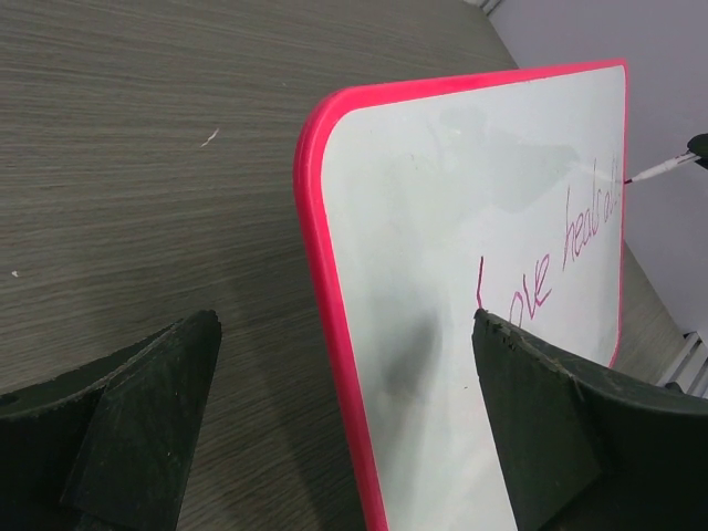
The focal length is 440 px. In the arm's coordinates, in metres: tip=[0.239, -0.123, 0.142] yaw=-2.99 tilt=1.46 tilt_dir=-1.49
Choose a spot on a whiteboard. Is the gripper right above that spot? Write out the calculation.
Whiteboard: pixel (454, 196)
Going straight down, the gripper lands at: (345, 321)
Error right in the picture ≈ 0.026 m
Error up in the picture ≈ 0.045 m
Picture right, in the arm's axes = (cos(yaw), sin(yaw)) = (cos(-2.99), sin(-2.99)) = (-0.989, -0.151)
Picture up, in the arm's axes = (-sin(yaw), cos(yaw)) = (0.151, -0.989)
Move = error right × picture right + error up × picture up = 0.026 × (-0.989, -0.151) + 0.045 × (0.151, -0.989) = (-0.019, -0.048) m
New position = tip + move = (0.239, -0.123) + (-0.019, -0.048) = (0.220, -0.171) m
Distance to move = √((-0.019)² + (-0.048)²) = 0.052 m
Lined up (within 0.02 m)? 0.052 ≥ 0.02, so no
